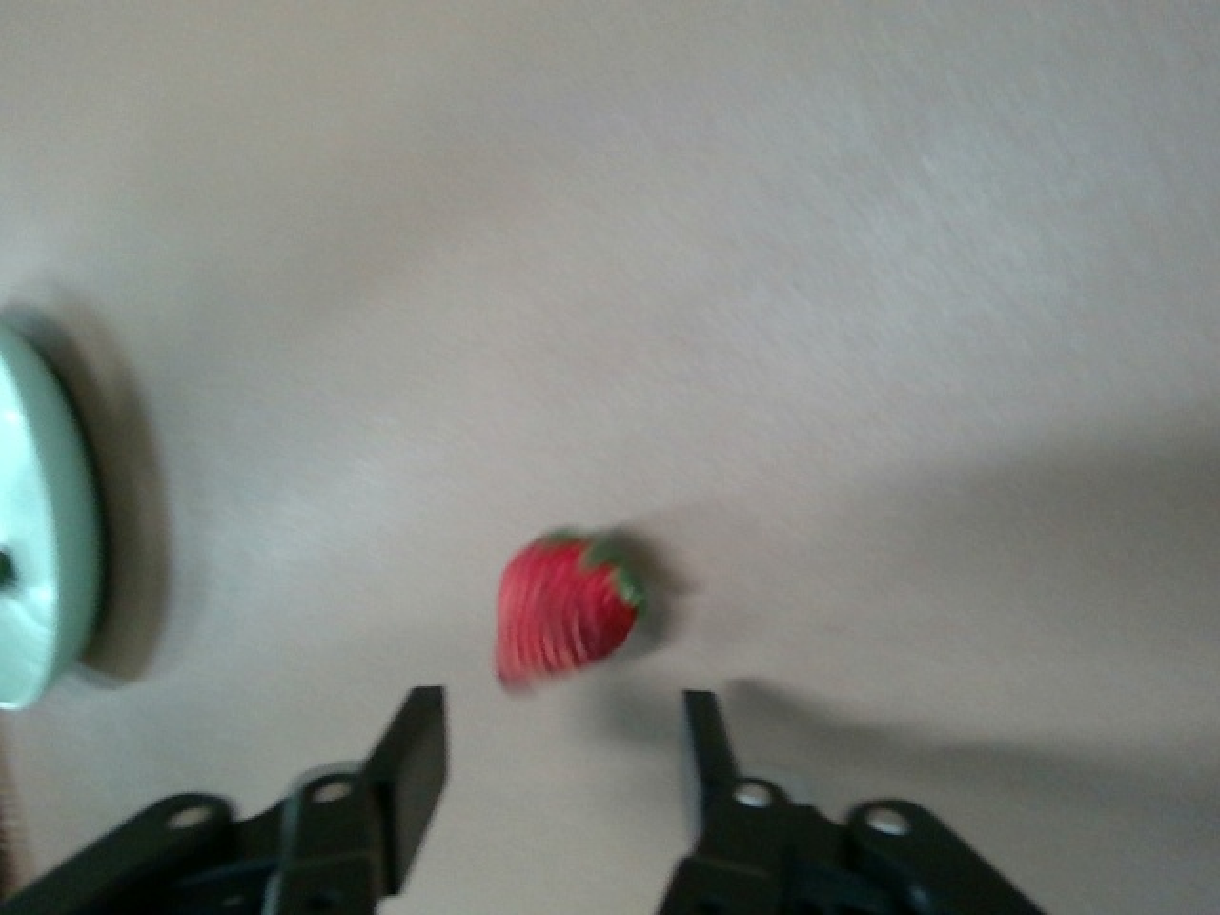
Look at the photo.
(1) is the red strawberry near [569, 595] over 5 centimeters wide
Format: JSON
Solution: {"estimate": false}
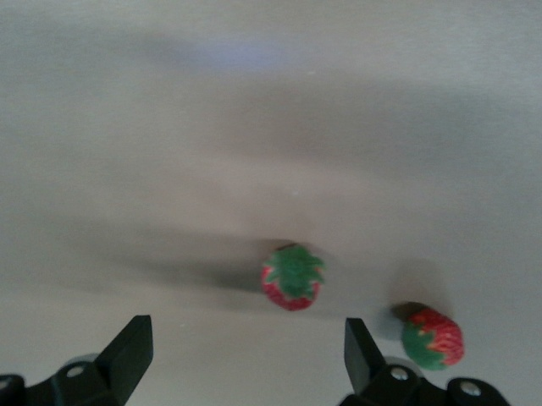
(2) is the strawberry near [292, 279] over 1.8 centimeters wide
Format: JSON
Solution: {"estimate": true}
